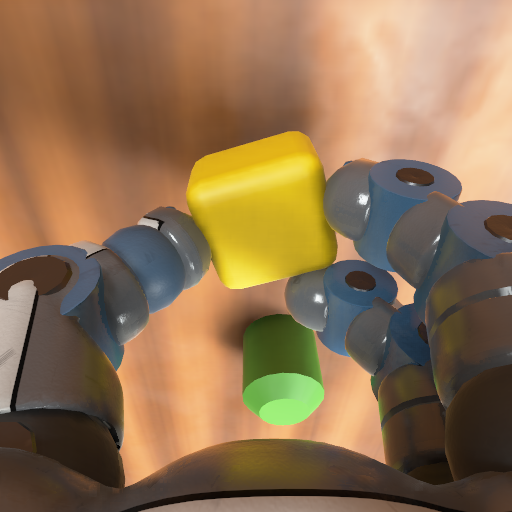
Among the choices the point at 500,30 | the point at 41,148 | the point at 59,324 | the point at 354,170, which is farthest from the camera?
the point at 41,148

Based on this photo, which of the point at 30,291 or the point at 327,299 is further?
the point at 327,299

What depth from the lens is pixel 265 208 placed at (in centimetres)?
9.8

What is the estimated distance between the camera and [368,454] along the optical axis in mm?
301

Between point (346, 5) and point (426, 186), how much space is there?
0.07 meters

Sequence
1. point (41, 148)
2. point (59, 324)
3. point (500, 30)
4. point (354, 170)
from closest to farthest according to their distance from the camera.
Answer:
point (59, 324), point (354, 170), point (500, 30), point (41, 148)

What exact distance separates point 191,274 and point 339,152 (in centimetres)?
7.8

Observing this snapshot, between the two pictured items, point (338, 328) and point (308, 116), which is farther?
point (308, 116)

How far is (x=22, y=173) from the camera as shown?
146 mm

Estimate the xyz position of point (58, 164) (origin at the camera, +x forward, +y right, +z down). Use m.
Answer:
(0.144, -0.076, -0.035)

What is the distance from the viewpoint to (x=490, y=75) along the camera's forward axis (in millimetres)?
126

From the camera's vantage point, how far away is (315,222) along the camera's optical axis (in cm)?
10.1

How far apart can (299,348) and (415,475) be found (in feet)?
0.37

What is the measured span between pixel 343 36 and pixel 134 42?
66mm

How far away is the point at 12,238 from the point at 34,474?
15.1 centimetres

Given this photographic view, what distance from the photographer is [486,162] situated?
14.6cm

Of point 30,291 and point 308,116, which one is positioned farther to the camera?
point 308,116

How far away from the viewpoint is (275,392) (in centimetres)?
16.8

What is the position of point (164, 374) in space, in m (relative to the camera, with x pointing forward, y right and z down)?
(0.229, -0.056, 0.073)

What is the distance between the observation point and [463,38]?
0.12 meters

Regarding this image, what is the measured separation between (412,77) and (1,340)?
137mm

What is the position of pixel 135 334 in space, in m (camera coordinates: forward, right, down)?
(0.090, -0.029, 0.019)

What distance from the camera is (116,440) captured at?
6.8 centimetres
